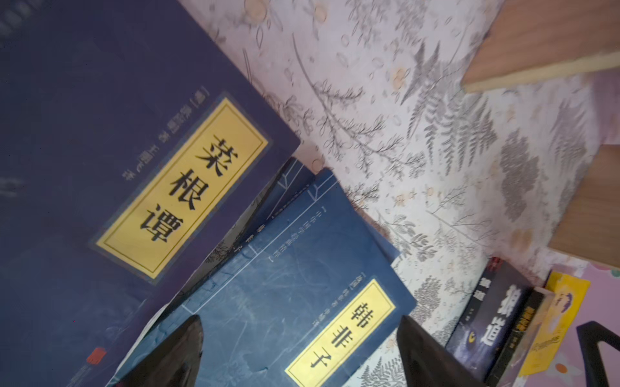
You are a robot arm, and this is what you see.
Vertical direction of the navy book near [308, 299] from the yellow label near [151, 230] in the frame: down
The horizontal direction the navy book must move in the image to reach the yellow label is left.
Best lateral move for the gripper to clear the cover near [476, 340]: left.
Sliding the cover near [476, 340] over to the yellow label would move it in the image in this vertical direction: up.
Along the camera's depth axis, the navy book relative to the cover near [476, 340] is closer.
